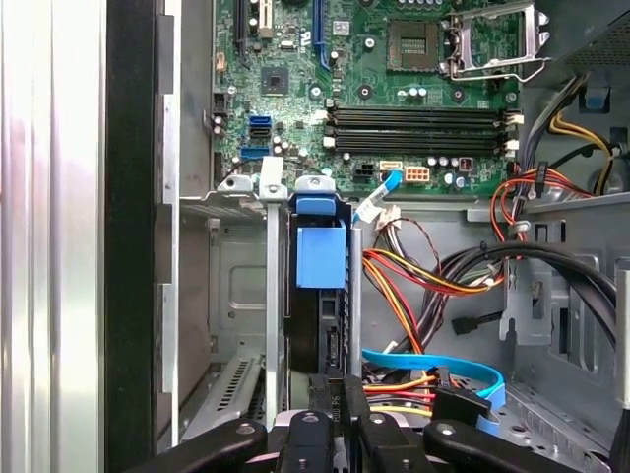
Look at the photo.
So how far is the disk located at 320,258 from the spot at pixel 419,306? 0.176 m
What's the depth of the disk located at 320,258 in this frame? 0.169 m
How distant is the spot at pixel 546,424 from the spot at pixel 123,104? 0.274 m
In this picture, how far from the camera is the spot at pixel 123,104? 0.150 m
